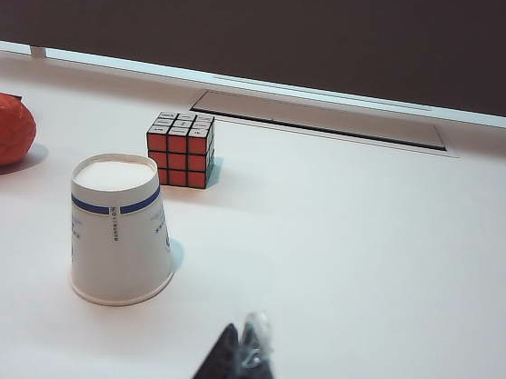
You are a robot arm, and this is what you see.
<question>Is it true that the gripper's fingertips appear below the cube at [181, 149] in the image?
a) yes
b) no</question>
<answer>a</answer>
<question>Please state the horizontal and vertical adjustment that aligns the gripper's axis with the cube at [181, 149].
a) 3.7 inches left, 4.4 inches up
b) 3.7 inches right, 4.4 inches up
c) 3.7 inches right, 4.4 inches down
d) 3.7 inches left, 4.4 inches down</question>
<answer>d</answer>
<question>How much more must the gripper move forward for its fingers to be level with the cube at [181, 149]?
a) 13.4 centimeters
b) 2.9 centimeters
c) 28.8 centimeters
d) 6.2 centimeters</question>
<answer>c</answer>
